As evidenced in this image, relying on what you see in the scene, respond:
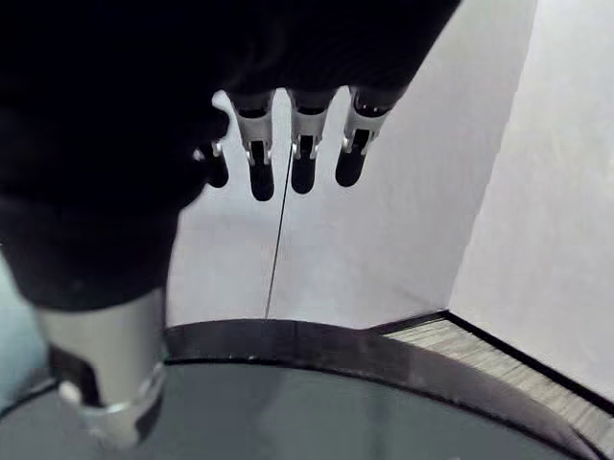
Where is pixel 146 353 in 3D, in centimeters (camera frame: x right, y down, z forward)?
(-3.8, 2.6, 7.5)

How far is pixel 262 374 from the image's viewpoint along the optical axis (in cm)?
10.7

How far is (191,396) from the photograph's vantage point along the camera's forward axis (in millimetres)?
108

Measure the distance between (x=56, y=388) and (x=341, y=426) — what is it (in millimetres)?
104

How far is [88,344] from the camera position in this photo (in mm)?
67

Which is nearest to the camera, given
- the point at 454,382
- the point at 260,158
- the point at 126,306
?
the point at 126,306

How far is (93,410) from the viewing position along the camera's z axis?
0.247 feet

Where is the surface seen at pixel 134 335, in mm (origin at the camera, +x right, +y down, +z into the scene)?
(-39, 21, 71)

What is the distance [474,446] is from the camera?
0.344 ft

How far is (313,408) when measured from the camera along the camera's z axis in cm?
11.2

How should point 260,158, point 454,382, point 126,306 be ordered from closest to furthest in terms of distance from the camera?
point 126,306
point 454,382
point 260,158

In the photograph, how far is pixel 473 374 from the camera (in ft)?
0.35

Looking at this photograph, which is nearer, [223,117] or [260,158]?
[223,117]

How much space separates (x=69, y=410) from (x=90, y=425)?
0.04 metres

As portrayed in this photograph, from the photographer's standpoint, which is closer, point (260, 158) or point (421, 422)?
point (421, 422)

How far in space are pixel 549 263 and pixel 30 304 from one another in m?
1.10

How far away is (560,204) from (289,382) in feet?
3.39

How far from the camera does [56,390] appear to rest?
4.33 inches

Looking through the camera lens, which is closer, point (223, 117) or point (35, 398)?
point (223, 117)

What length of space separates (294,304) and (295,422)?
0.59m

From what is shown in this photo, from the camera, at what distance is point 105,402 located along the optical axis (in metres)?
0.07

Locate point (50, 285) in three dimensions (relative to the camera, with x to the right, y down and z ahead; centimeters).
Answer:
(-5.0, 0.8, 6.0)

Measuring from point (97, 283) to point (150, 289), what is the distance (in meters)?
0.01
